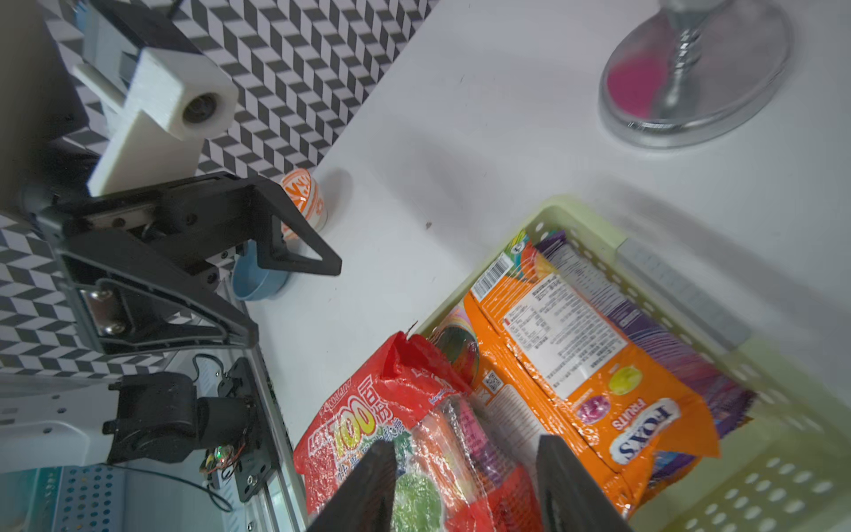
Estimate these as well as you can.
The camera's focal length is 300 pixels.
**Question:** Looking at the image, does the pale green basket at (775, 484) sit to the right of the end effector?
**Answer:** Yes

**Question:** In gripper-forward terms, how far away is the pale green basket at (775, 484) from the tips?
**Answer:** 1.4 in

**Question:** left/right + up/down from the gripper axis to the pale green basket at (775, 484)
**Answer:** 7.1 in right, 3.2 in down

